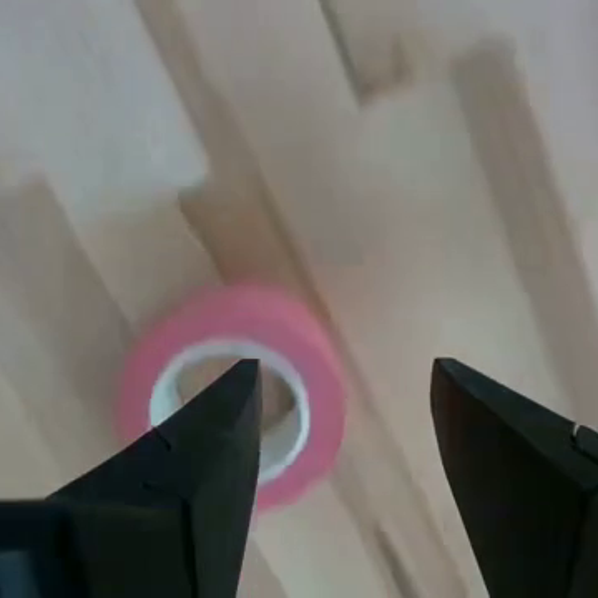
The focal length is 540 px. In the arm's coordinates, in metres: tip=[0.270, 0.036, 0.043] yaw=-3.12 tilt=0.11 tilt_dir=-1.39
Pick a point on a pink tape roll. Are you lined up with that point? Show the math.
Pink tape roll: at (276, 339)
Where the gripper would land: (347, 313)
Error right in the picture: about -0.019 m
Error up in the picture: about 0.000 m
Picture right, in the arm's axes = (cos(yaw), sin(yaw)) = (cos(-3.12), sin(-3.12)) = (-1.000, -0.022)
Picture up, in the arm's axes = (-sin(yaw), cos(yaw)) = (0.022, -1.000)
Move = error right * picture right + error up * picture up = -0.019 * (-1.000, -0.022) + 0.000 * (0.022, -1.000) = (0.019, 0.000) m
Goal = tip + move = (0.270, 0.036) + (0.019, 0.000) = (0.289, 0.036) m
Distance to move = sqrt(0.019^2 + 0.000^2) = 0.019 m
Lined up (within 0.02 m)? 0.019 < 0.02, so yes
